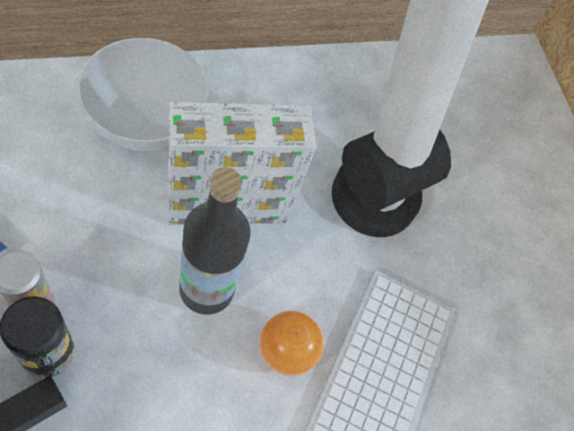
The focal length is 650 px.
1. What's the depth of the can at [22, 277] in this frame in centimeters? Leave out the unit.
72.5
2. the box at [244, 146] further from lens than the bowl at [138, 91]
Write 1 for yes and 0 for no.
0
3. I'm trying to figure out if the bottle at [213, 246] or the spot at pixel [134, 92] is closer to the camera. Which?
bottle at [213, 246]
